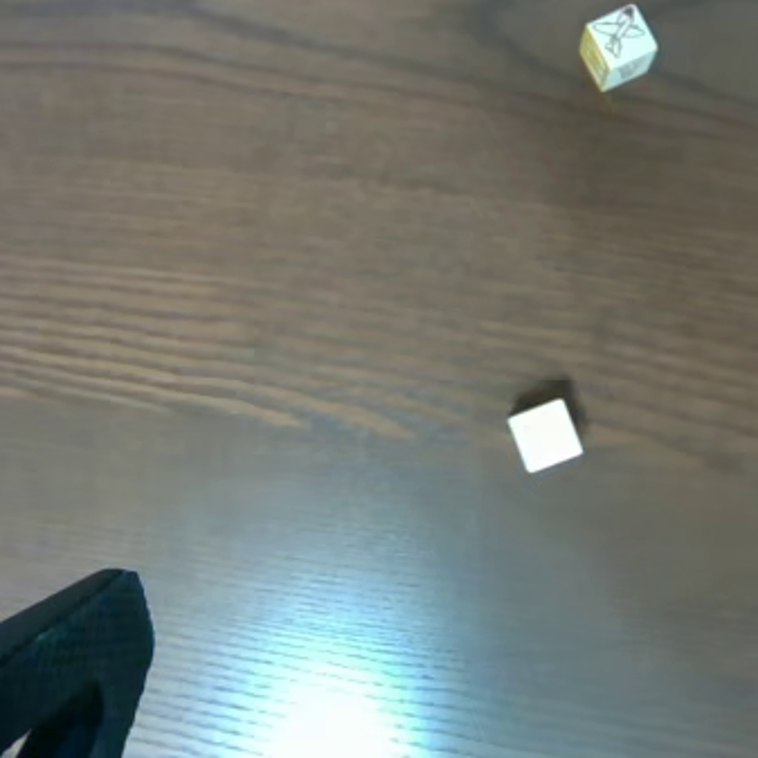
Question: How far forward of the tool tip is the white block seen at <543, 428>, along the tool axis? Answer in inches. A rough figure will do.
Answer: 10 inches forward.

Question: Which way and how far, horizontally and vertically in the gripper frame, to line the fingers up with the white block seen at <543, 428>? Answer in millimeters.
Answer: Shift 35 millimeters to the right and 128 millimeters down.

